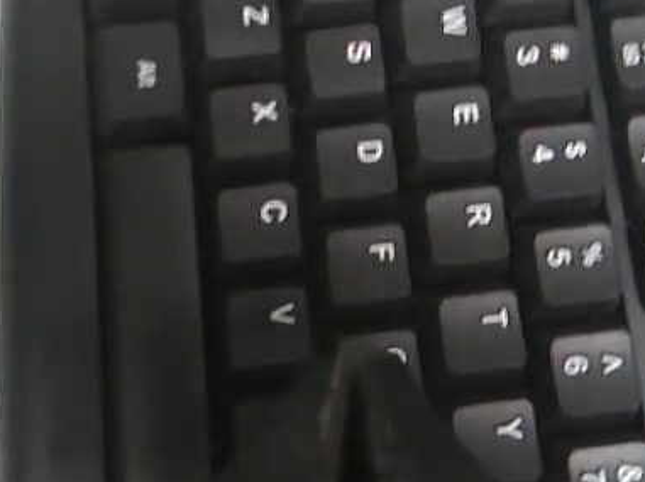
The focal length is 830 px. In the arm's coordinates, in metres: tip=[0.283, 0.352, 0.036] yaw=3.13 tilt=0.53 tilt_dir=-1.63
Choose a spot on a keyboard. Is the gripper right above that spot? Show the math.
Keyboard: at (356, 104)
Going straight down, the gripper lands at: (343, 441)
Error right in the image: about 0.001 m
Error up in the image: about 0.062 m
Image right, in the arm's axes = (cos(yaw), sin(yaw)) = (cos(3.13), sin(3.13)) = (-1.000, 0.012)
Image up, in the arm's axes = (-sin(yaw), cos(yaw)) = (-0.012, -1.000)
Move = error right * image right + error up * image up = 0.001 * (-1.000, 0.012) + 0.062 * (-0.012, -1.000) = (-0.002, -0.062) m
New position = tip + move = (0.283, 0.352) + (-0.002, -0.062) = (0.281, 0.290) m
Distance to move = sqrt((-0.002)^2 + (-0.062)^2) = 0.062 m
Lined up (within 0.02 m)? 0.062 >= 0.02, so no
